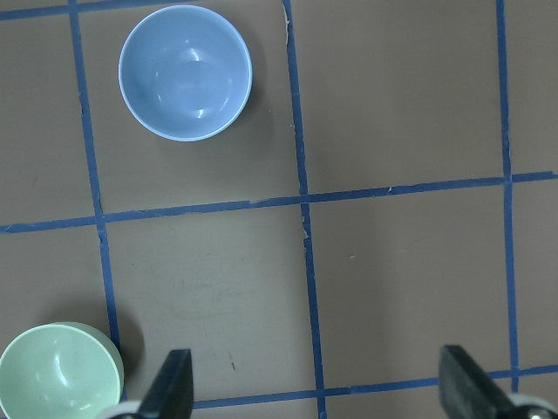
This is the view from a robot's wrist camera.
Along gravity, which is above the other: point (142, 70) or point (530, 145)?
Point (142, 70) is higher.

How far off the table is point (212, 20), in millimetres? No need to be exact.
It's 46 millimeters up.

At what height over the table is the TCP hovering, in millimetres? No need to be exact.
The drop is 323 millimeters.

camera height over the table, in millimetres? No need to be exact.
The camera is at 478 millimeters.

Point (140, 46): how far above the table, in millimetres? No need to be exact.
Its height is 41 millimeters.

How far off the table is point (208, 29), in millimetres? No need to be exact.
It's 33 millimeters up.

